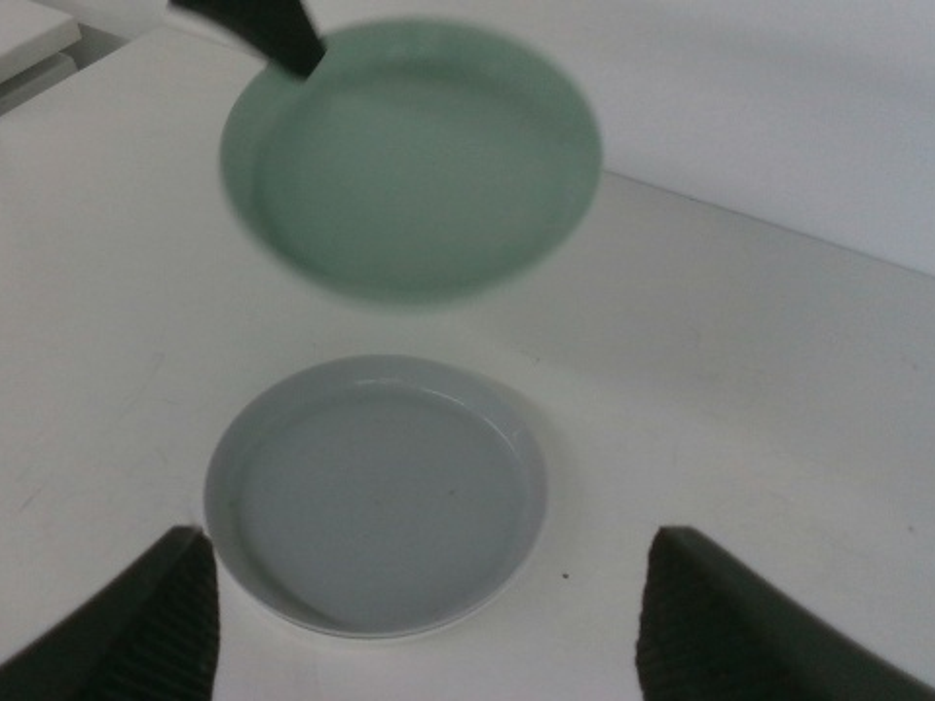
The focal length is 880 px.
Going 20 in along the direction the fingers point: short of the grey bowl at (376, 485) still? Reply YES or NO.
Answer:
NO.
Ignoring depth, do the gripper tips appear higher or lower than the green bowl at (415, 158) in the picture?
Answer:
Lower.
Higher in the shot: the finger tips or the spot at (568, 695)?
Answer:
The finger tips.
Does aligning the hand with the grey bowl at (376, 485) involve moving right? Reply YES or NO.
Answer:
NO.
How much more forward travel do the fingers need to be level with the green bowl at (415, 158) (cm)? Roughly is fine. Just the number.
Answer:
33
